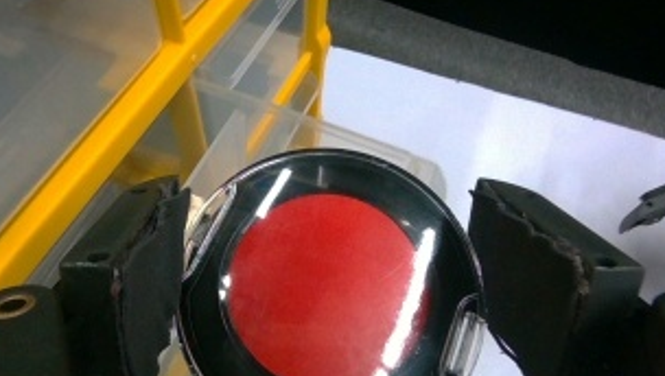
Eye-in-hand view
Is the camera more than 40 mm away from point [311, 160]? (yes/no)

yes

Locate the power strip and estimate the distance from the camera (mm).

no power strip in view

